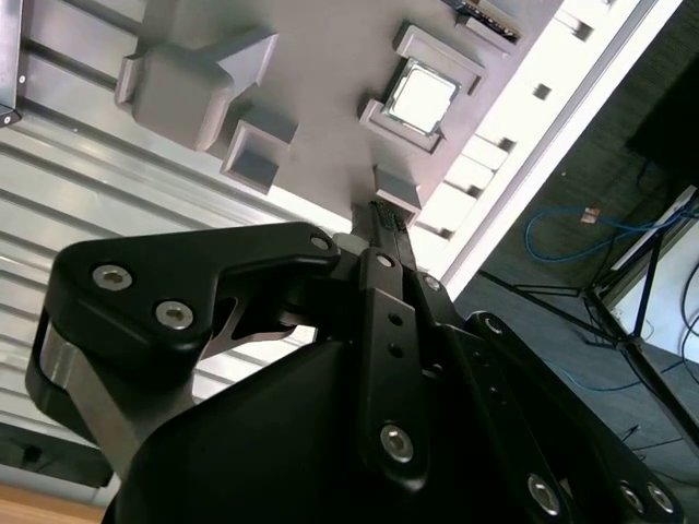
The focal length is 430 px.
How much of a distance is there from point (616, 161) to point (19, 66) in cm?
131.3

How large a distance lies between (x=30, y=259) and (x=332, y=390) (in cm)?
39.1

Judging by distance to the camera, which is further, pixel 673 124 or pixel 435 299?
pixel 673 124

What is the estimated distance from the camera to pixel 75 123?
0.987ft

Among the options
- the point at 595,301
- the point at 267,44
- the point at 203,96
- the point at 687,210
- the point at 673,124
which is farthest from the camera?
the point at 595,301

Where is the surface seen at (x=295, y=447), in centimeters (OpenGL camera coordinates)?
(-0.8, -2.8, -6.4)

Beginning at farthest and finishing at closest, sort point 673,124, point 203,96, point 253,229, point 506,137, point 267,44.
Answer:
point 673,124, point 506,137, point 267,44, point 203,96, point 253,229

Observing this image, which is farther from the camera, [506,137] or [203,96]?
[506,137]

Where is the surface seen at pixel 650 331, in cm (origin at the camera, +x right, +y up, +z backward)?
(93.3, -22.2, -132.1)

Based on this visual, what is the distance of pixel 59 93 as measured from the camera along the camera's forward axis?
290 mm

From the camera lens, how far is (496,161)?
31.0cm

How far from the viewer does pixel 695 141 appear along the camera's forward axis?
1.038m

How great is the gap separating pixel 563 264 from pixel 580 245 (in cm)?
8.1

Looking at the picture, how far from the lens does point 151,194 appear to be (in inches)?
12.94

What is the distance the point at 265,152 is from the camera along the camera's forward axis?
0.302 metres

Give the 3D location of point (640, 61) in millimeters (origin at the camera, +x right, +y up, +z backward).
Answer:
(709, 481, -1037)

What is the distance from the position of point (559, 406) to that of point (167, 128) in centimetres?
15.0

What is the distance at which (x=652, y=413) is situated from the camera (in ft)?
5.520

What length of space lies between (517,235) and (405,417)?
1.341 meters

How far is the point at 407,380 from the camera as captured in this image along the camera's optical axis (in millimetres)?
78

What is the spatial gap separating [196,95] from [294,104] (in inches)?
5.68

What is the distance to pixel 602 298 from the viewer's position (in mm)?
1298

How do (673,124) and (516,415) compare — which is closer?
(516,415)
